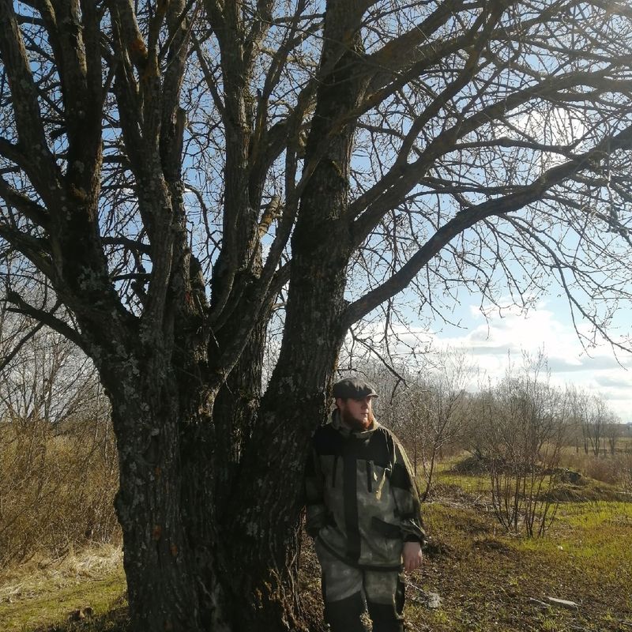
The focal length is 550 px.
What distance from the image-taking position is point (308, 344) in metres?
3.55

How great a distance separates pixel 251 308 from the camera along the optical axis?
3.41 meters

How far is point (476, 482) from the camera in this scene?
17062mm

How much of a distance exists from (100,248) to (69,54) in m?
1.20

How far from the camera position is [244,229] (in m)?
3.90

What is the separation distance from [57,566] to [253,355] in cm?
487

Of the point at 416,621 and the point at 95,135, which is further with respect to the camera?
the point at 416,621

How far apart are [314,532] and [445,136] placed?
8.06ft

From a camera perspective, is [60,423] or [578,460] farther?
[578,460]

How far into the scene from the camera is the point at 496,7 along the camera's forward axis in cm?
289

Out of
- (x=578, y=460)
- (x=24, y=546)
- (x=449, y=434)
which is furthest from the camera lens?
(x=578, y=460)

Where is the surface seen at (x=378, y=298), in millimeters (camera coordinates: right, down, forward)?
(420, -119, 3705)

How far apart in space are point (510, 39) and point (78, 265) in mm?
2731

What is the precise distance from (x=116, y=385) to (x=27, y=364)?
20.2 ft

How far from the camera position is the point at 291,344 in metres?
3.58

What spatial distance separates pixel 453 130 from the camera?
3275 millimetres

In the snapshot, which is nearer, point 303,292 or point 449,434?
point 303,292

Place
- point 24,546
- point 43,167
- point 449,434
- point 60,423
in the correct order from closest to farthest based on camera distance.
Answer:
point 43,167, point 24,546, point 60,423, point 449,434

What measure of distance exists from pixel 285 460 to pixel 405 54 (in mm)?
2719

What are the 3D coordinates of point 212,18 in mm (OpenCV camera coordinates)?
(-786, -2251, 4191)

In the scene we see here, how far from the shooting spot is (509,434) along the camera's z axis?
10.1 m

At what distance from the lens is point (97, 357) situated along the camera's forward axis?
9.98 ft

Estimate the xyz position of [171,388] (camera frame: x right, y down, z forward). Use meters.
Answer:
(-0.80, 0.40, 3.05)
